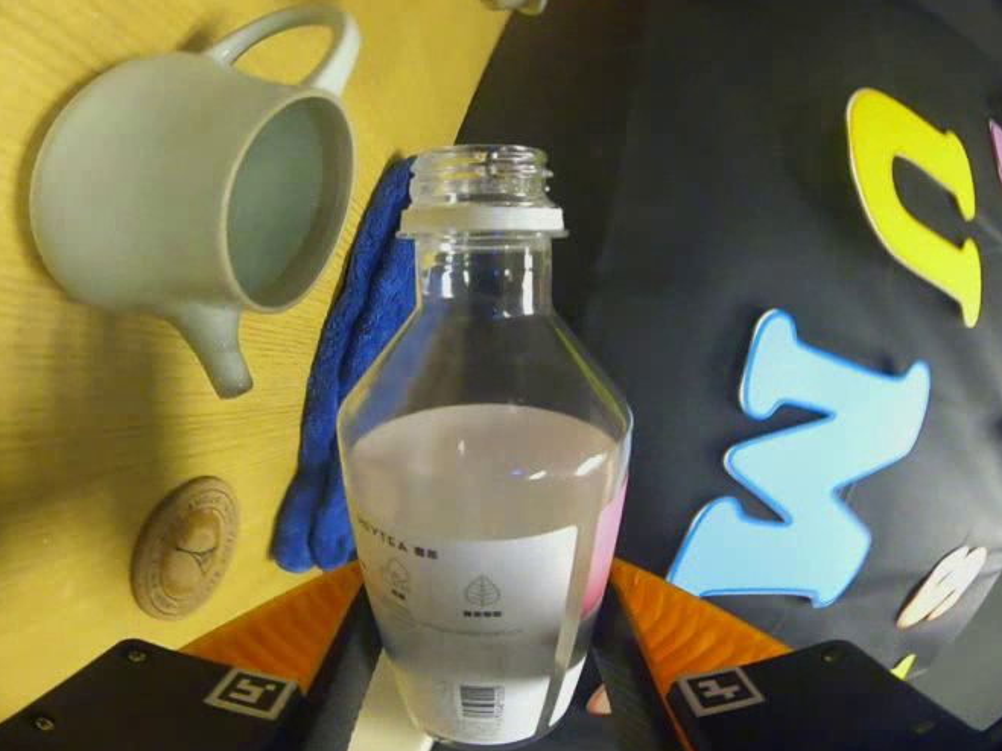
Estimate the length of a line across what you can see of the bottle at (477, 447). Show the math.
True size ≈ 5.8 cm
Edge pixels: (341, 474), (630, 418)
Size in the image = √((630 - 341)² + (474 - 418)²) = 294 px
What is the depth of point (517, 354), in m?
0.090
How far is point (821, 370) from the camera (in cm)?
42.4
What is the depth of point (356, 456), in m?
0.087
